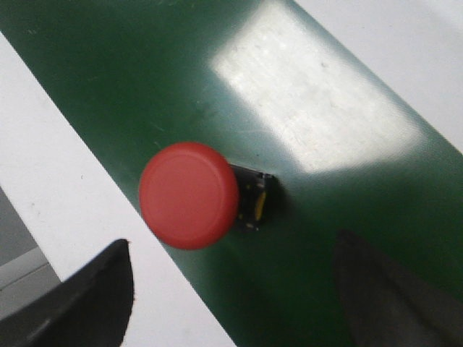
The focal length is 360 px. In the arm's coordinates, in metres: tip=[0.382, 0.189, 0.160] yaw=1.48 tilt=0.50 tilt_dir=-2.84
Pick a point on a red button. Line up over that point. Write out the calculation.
Red button: at (189, 186)
Going straight down, the gripper lands at: (267, 237)
Error right in the image ≈ -0.015 m
Error up in the image ≈ 0.025 m
Image right, in the arm's axes = (cos(yaw), sin(yaw)) = (cos(1.48), sin(1.48)) = (0.091, 0.996)
Image up, in the arm's axes = (-sin(yaw), cos(yaw)) = (-0.996, 0.091)
Move = error right · image right + error up · image up = -0.015 · (0.091, 0.996) + 0.025 · (-0.996, 0.091) = (-0.026, -0.013) m
New position = tip + move = (0.382, 0.189) + (-0.026, -0.013) = (0.356, 0.176) m
Length of the move = √((-0.026)² + (-0.013)²) = 0.029 m
Lined up already (within 0.02 m)? 0.029 ≥ 0.02, so no
